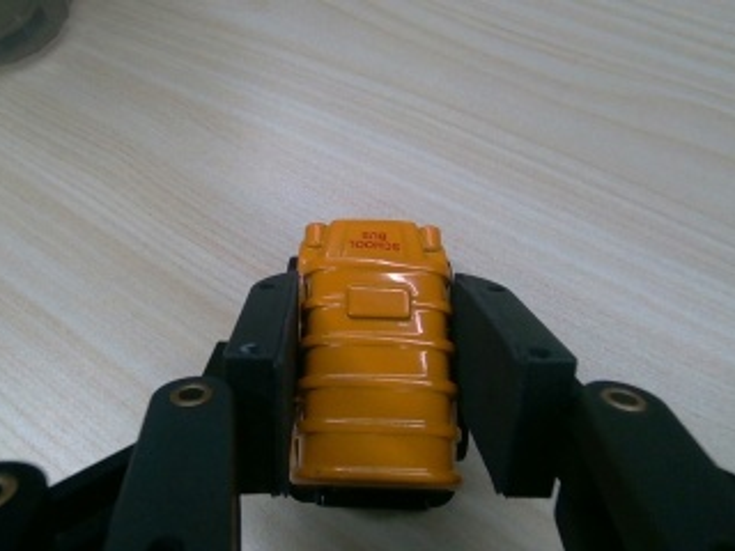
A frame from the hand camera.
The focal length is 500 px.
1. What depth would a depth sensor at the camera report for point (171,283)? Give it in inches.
5.4 inches.
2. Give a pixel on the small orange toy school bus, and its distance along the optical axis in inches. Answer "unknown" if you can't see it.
(375,350), 3.6 inches
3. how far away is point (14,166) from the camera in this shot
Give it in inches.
5.9 inches.
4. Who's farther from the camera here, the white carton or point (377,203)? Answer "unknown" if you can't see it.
unknown
